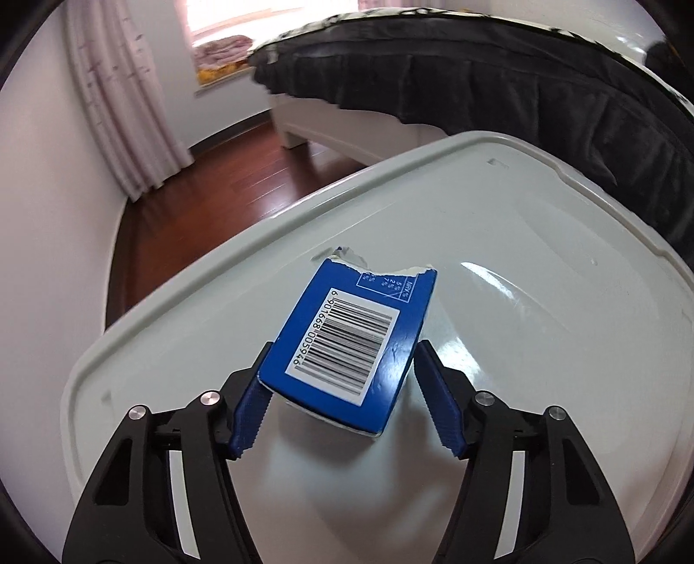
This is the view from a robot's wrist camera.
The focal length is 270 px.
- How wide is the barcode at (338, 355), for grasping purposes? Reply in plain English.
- The width of the barcode at (338, 355) is 2.7 cm.
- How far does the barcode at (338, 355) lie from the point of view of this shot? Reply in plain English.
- The barcode at (338, 355) has a depth from the camera of 8.7 cm.
